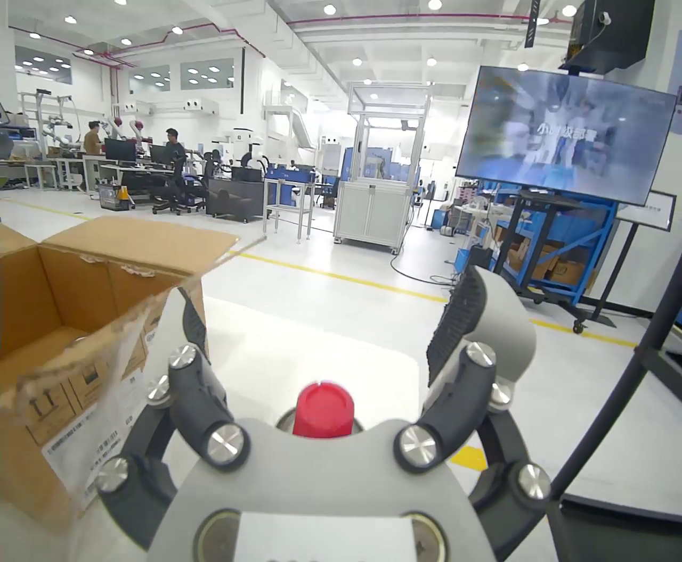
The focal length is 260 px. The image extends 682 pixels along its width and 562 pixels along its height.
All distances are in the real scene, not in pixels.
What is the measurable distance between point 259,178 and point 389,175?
6.726 feet

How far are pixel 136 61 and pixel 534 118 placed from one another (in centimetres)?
811.3

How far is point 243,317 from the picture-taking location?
1.796 ft

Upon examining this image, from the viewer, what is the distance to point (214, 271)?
2.25m

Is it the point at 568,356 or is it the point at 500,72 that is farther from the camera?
the point at 500,72

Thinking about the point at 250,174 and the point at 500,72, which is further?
the point at 250,174

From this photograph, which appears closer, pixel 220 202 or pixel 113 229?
pixel 113 229

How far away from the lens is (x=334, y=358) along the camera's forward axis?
1.491ft

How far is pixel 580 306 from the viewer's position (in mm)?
2324

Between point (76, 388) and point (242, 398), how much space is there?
204 millimetres

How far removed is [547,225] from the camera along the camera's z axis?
2071 millimetres

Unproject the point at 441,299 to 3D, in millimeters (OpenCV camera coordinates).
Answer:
(984, 260, 2184)

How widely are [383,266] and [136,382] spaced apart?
8.788 ft

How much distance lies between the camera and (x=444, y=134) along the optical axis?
5738mm

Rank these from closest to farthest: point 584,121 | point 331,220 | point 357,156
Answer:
point 584,121
point 357,156
point 331,220

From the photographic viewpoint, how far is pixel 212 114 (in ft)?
18.42

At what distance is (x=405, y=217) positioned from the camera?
3189mm

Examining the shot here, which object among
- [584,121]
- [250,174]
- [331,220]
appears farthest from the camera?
[331,220]

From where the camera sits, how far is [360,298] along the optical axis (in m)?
2.07

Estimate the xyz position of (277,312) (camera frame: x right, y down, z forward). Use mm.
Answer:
(-350, 287, 1725)

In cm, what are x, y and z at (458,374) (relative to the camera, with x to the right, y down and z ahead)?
(3.7, 3.0, 7.1)

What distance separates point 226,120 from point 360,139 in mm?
3983

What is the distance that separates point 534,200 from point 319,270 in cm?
195.8
